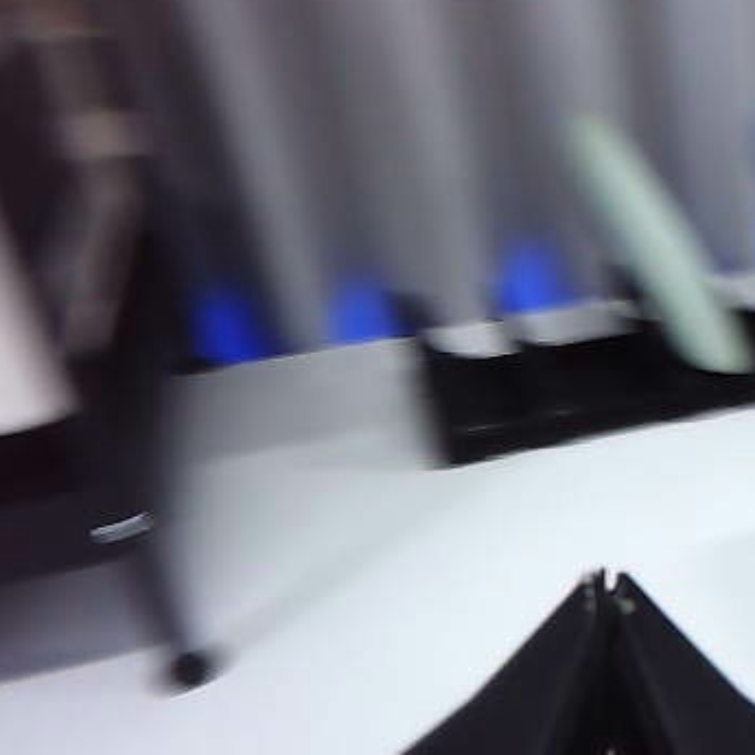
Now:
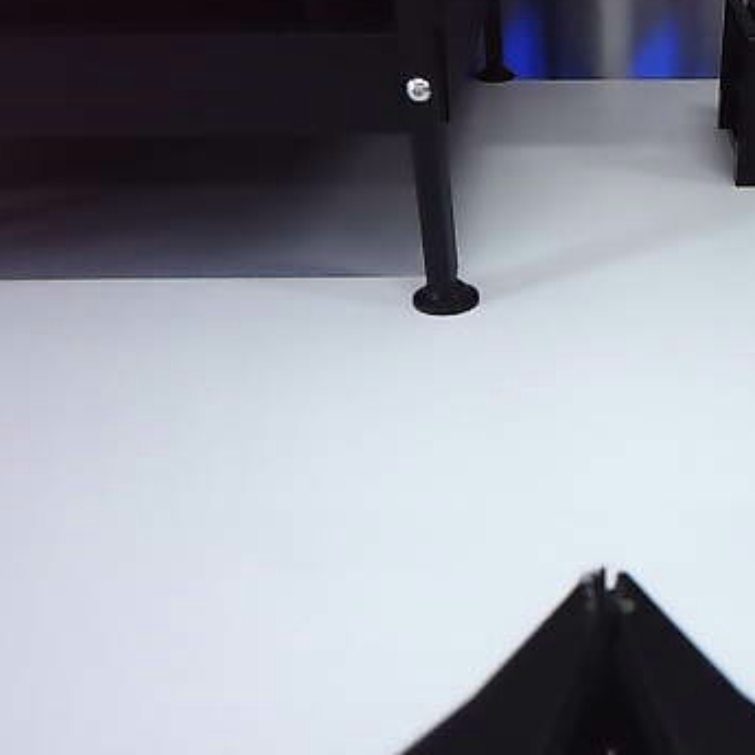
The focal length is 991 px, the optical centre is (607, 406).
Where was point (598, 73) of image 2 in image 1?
[304, 345]
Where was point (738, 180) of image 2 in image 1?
[443, 461]
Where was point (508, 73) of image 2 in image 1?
[209, 364]
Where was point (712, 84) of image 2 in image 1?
[408, 346]
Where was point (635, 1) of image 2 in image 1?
[326, 282]
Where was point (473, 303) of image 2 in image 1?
[210, 665]
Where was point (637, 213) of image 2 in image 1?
[353, 519]
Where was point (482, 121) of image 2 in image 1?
[198, 428]
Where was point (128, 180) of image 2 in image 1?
out of view
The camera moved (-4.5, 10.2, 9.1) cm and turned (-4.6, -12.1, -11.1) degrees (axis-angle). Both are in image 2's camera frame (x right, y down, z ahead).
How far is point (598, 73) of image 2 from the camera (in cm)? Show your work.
In image 1: (304, 345)
Lens distortion: small
Without the rotation = (304, 345) rotated by (4.6, 12.1, 11.1) degrees = (543, 233)
Parallax in y = 233 - 73 = 160 px
Pixels from centre = 233 - 406 = -173 px
Depth = (focal length * move down - pixels from centre * move ahead) / parallax = (991 * 10.2 - (-173) * 9.1) / 160 = (10108.2 - (-1574.3)) / 160 = 11682.5 / 160 = 73.0 cm
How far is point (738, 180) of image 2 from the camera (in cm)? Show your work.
In image 1: (443, 461)
Lens distortion: small
Without the rotation = (443, 461) rotated by (4.6, 12.1, 11.1) degrees = (653, 369)
Parallax in y = 369 - 180 = 189 px
Pixels from centre = 369 - 406 = -37 px
Depth = (focal length * move down - pixels from centre * move ahead) / parallax = (991 * 10.2 - (-37) * 9.1) / 189 = (10108.2 - (-336.7)) / 189 = 10444.9 / 189 = 55.3 cm
